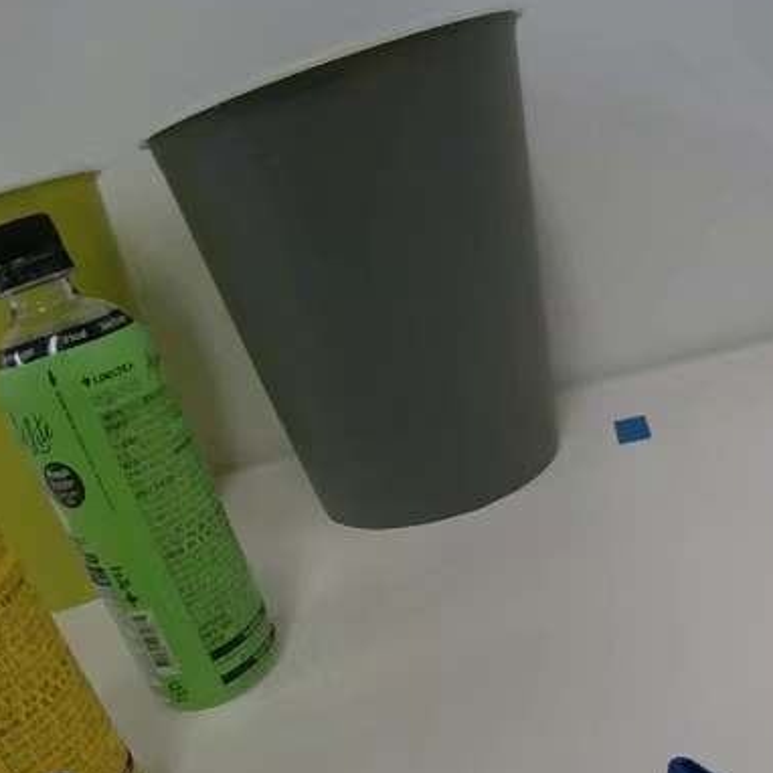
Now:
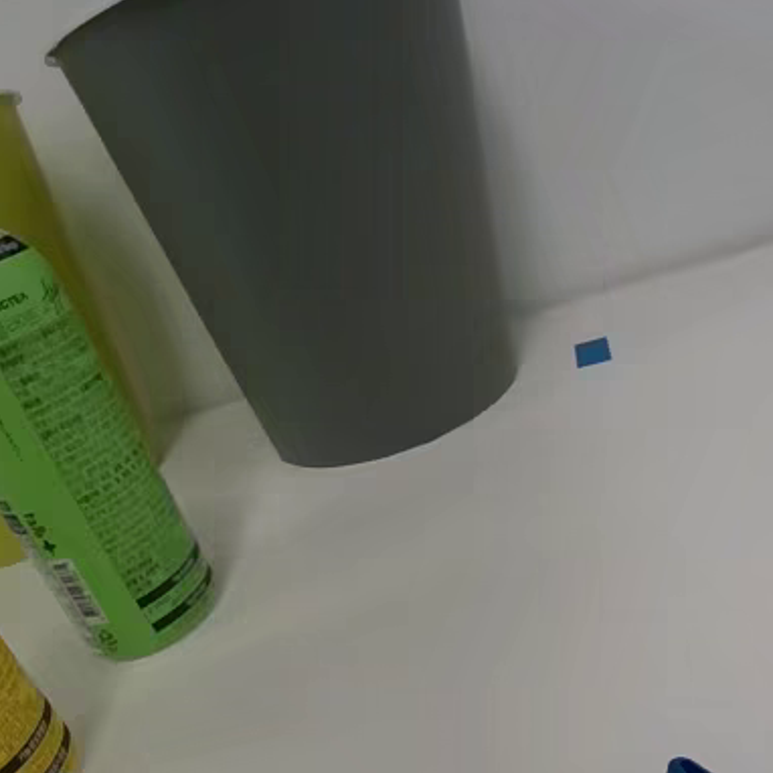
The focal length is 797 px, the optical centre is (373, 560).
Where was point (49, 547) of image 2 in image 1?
[131, 599]
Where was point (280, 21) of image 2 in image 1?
[369, 123]
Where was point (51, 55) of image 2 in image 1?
[145, 143]
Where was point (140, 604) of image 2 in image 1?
[212, 656]
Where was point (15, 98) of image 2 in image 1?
[96, 174]
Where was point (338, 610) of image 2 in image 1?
[404, 670]
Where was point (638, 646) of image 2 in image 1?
[704, 717]
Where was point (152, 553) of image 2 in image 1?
[227, 608]
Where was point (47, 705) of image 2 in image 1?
[129, 754]
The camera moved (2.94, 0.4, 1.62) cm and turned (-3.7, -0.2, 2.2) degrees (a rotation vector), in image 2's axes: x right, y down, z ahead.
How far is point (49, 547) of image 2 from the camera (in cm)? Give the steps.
In image 1: (131, 599)
Lens distortion: small
Corrected for the turn = (131, 599) rotated by (3.7, 0.2, -2.2) degrees = (135, 557)
Disparity in x = 135 - 49 = 86 px
Pixels from centre = 135 - 373 = -238 px
Depth = (focal length * move right - pixels from centre * move ahead) / disparity = (797 * 2.94 - (-238) * 1.62) / 86 = (2343.18 - (-385.56)) / 86 = 2728.74 / 86 = 31.7 cm
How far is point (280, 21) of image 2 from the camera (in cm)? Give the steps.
In image 1: (369, 123)
Lens distortion: too large to triangulate
Depth ≈ 31.6 cm
